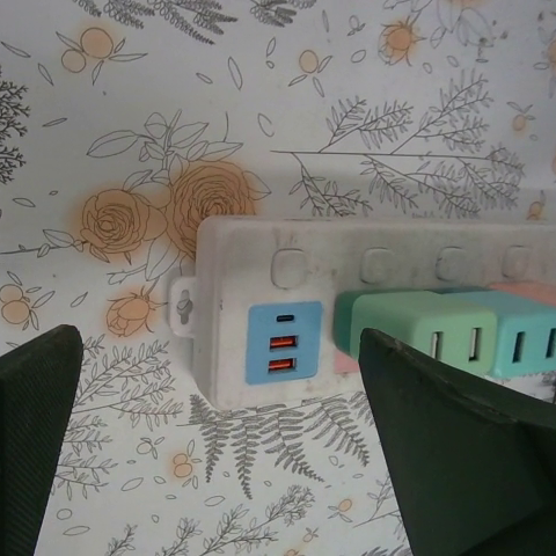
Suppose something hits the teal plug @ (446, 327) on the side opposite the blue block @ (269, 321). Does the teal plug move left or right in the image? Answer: left
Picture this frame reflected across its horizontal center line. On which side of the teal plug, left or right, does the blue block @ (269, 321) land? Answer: left
